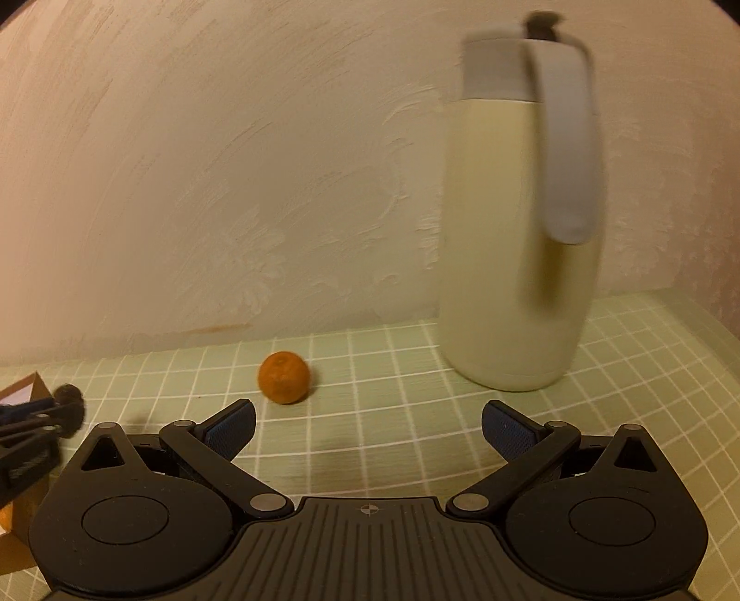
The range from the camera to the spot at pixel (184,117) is 24.2 centimeters.
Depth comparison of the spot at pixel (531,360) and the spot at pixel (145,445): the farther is the spot at pixel (531,360).
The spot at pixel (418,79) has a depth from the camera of 25.2 centimeters.
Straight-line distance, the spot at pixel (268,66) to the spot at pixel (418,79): 13.2 centimeters.
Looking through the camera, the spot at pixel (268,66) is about 23.1 centimeters away.
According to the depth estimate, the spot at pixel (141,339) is 35.5 centimeters from the camera.
